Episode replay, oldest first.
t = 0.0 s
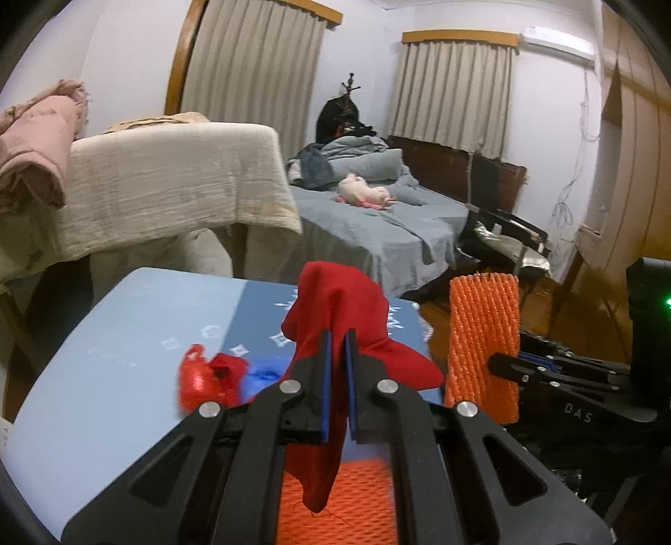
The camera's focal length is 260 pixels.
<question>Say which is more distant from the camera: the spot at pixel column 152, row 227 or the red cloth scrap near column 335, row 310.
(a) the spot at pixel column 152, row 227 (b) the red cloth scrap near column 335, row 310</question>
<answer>(a) the spot at pixel column 152, row 227</answer>
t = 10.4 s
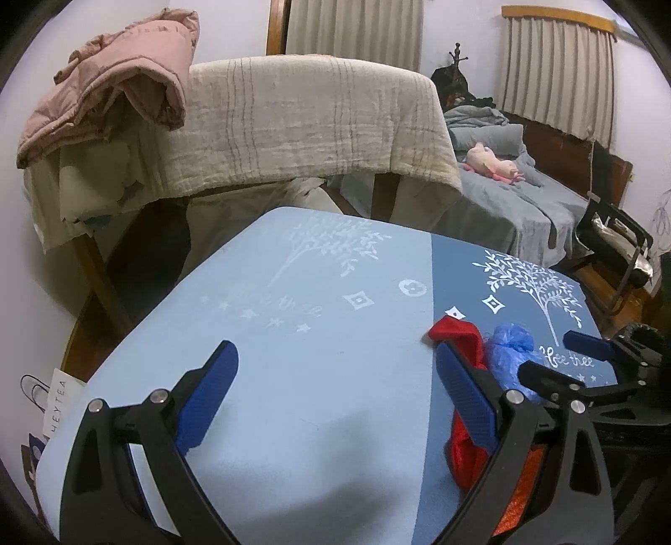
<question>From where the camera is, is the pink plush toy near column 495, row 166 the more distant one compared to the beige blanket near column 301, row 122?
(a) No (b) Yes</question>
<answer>(b) Yes</answer>
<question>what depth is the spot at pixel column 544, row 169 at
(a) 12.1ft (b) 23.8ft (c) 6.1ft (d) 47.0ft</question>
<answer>(c) 6.1ft</answer>
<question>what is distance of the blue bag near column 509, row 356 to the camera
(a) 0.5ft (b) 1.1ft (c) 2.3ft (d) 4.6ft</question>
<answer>(a) 0.5ft</answer>
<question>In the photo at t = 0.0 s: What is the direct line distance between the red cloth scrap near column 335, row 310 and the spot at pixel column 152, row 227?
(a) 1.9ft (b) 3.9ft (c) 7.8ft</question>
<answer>(a) 1.9ft</answer>
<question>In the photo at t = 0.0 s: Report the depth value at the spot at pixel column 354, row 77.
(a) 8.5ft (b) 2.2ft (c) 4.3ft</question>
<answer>(a) 8.5ft</answer>
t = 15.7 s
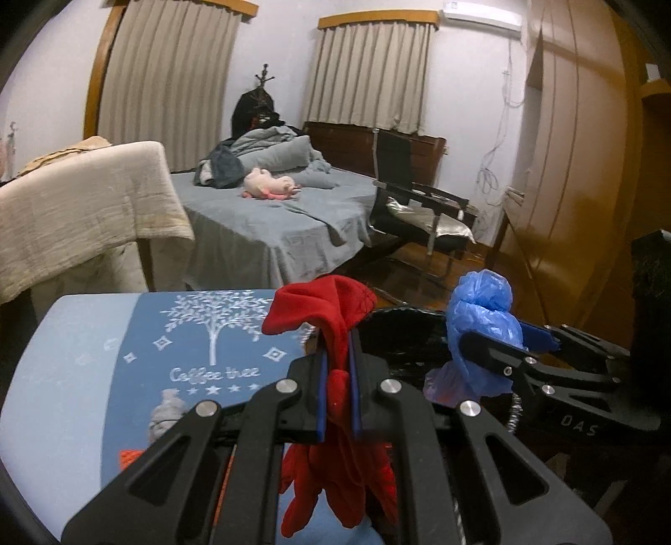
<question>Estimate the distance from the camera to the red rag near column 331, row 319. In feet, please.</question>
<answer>0.3ft</answer>
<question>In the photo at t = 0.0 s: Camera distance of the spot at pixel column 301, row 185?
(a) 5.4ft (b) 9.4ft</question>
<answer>(a) 5.4ft</answer>
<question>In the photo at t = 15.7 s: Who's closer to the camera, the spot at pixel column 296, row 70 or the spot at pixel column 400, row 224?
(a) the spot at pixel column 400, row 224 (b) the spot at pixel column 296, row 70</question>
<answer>(a) the spot at pixel column 400, row 224</answer>
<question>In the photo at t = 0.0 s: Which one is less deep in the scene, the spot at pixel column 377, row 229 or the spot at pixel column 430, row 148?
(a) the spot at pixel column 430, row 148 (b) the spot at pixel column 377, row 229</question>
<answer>(b) the spot at pixel column 377, row 229</answer>
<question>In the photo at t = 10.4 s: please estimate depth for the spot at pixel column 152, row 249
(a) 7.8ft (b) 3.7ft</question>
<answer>(b) 3.7ft</answer>
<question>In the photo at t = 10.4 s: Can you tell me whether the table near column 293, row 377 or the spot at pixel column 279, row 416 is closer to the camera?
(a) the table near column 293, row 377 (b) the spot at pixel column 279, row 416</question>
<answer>(b) the spot at pixel column 279, row 416</answer>
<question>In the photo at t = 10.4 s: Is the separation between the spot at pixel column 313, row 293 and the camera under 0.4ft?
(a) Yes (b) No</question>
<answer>(b) No</answer>
